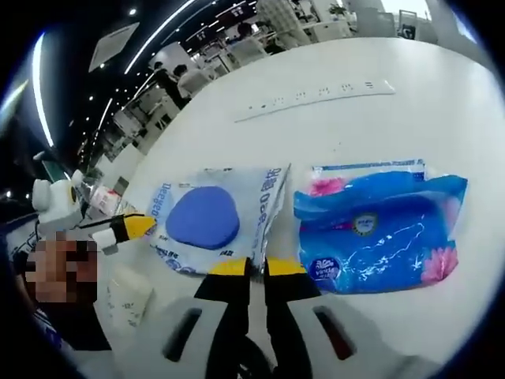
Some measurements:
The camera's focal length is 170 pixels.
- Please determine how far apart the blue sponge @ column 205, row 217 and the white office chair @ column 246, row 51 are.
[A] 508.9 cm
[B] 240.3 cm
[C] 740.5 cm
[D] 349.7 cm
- B
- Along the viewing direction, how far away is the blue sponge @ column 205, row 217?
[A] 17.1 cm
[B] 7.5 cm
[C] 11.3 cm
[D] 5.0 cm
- A
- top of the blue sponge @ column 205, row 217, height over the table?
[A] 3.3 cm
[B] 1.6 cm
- B
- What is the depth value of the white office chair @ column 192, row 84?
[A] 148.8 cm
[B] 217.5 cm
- B
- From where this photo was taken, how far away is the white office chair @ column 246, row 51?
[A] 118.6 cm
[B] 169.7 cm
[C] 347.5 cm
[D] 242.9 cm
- B
